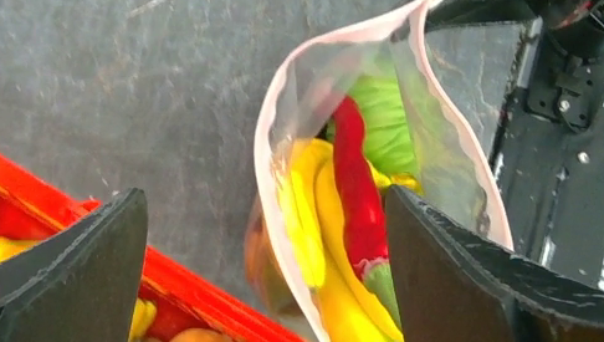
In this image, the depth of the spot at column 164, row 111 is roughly 545 mm.
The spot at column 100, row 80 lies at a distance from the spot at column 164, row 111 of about 80 mm.
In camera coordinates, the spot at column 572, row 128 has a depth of 542 mm.
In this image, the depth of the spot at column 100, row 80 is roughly 552 mm.
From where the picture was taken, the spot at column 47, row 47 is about 560 mm away.
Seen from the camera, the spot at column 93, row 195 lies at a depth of 519 mm.
